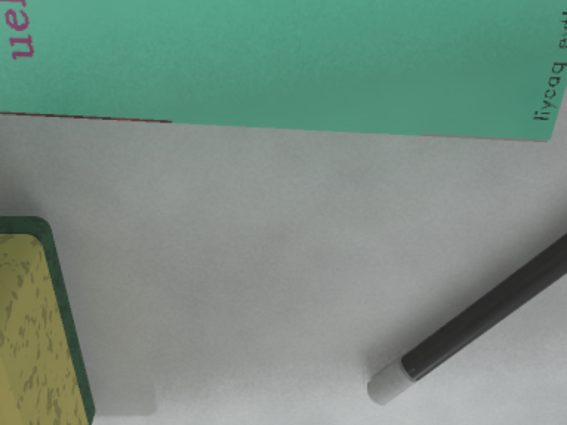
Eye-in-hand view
Input: Find which of the point at 511,391 and the point at 277,73 lies farther from the camera.
Output: Of the pair the point at 511,391 and the point at 277,73, the one farther out is the point at 511,391.
Input: Checking: how far is the point at 77,55 from my camera right now?
Output: Looking through the camera, the point at 77,55 is about 0.114 metres away.
Input: If I'm looking through this camera, how far away is the point at 222,388?
Output: Relative to the camera, the point at 222,388 sits at a depth of 0.191 metres.
Input: how far apart the point at 222,388 and the point at 77,55
Output: The distance separating the point at 222,388 and the point at 77,55 is roughly 0.108 metres.
Input: The point at 126,296 is how far from the camera?
Output: Looking through the camera, the point at 126,296 is about 0.173 metres away.
Input: how far apart the point at 511,391 and the point at 277,73
Output: A string stretched from the point at 511,391 to the point at 277,73 would measure 0.124 metres.
Input: Need depth of the point at 290,335 from the camera.
Output: The distance from the camera to the point at 290,335 is 0.180 metres.
Input: Quick sanity check: the point at 19,221 more than 0.1 metres out from the camera?
Output: yes
